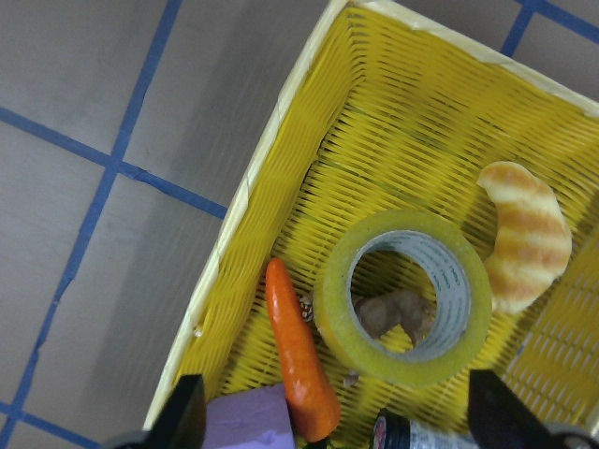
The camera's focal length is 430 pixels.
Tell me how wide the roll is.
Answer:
4.4 in
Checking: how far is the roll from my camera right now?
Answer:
11.3 in
